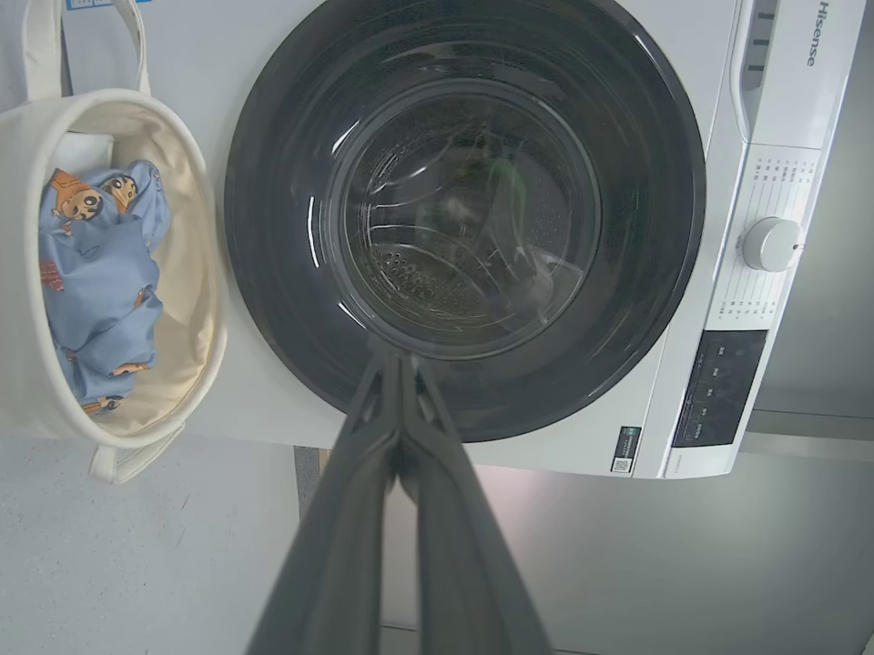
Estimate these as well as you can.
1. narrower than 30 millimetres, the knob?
no
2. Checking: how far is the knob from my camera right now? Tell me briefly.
The distance between the lens and the knob is 450 millimetres.
